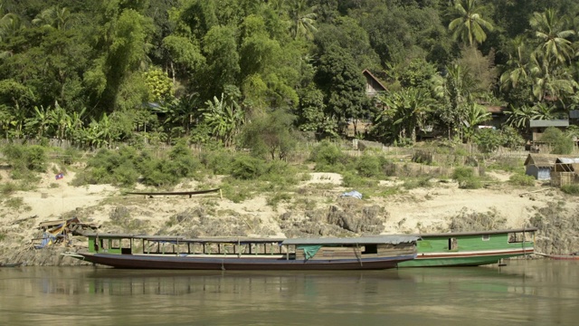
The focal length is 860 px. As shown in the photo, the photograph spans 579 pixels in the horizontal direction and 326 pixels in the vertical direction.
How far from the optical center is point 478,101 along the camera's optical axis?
2692 inches

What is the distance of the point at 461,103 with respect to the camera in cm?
5997

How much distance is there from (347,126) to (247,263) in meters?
33.3

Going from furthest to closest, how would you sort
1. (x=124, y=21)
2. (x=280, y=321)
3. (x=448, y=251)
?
1. (x=124, y=21)
2. (x=448, y=251)
3. (x=280, y=321)

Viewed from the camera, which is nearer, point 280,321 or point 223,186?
point 280,321

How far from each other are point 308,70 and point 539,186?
25.9 metres

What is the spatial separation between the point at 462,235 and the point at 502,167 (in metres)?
17.4

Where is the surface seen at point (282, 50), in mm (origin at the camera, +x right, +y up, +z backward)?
(-461, 7652, -58406)

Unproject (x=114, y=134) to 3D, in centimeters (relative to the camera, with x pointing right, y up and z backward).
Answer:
(-1063, 173, -5222)

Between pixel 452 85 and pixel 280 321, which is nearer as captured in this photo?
pixel 280 321

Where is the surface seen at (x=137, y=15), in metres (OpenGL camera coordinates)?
(-9.27, 8.99, -52.59)

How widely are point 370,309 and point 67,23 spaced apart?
47.4 meters

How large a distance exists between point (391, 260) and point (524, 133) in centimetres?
3556

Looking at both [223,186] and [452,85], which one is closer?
[223,186]

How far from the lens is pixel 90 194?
41.1m

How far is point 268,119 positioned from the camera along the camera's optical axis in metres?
50.1

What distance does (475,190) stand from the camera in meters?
41.3

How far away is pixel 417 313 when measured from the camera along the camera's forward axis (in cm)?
2497

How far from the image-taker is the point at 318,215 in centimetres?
3716

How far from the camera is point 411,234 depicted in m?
35.7

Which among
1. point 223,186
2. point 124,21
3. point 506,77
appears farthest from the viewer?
point 506,77

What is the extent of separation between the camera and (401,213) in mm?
37781

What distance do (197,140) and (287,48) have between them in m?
10.5
